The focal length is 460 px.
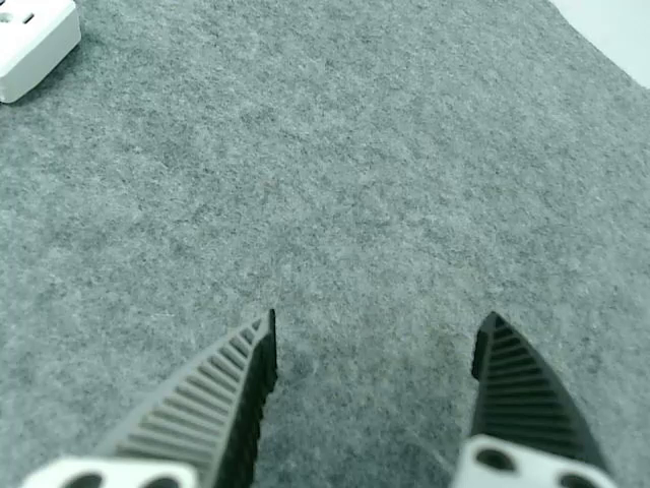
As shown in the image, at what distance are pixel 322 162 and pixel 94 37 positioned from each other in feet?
0.362

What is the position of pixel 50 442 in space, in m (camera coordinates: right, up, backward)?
(-0.081, -0.058, -0.135)

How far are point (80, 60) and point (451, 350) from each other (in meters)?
0.196

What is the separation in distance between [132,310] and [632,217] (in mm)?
279

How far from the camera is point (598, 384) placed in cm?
21.5

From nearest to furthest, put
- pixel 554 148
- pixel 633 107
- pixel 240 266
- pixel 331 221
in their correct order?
pixel 240 266, pixel 331 221, pixel 554 148, pixel 633 107

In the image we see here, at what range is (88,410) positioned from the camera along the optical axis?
142 millimetres

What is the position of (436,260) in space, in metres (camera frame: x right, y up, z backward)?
(0.052, -0.007, -0.210)

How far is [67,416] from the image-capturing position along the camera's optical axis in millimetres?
139

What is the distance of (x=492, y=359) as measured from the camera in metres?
0.107

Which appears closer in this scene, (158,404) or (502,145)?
(158,404)

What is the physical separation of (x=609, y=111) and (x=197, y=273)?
11.70 inches

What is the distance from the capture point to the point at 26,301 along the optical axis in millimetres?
147

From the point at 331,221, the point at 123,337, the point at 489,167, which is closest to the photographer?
the point at 123,337

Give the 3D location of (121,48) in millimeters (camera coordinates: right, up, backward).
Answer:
(-87, 85, -198)

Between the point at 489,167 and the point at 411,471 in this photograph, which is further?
the point at 489,167

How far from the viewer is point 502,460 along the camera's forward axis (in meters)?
0.075

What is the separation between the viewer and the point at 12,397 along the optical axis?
0.136 metres

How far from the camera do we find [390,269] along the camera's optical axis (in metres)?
0.199

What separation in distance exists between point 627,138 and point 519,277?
0.161m

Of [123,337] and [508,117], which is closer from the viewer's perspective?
[123,337]

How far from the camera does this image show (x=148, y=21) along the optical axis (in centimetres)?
20.8

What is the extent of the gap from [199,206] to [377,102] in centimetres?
11.3
